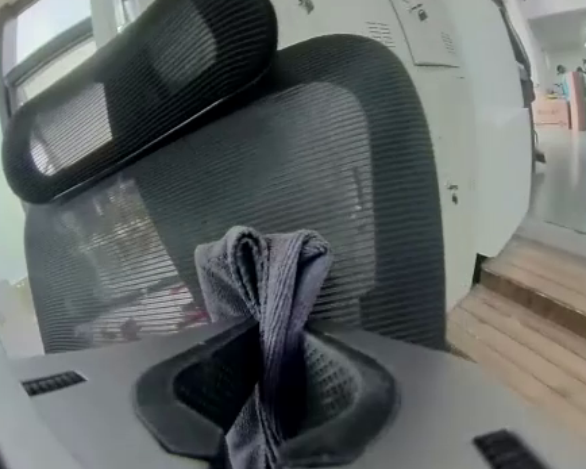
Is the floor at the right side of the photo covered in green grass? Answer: No, it isn't.
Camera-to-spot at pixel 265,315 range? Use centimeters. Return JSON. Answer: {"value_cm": 9}
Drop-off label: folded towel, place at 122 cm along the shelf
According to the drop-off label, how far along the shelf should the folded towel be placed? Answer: 122 cm
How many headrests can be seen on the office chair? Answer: There is one headrest.
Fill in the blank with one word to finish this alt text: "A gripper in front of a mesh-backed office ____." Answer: Chair
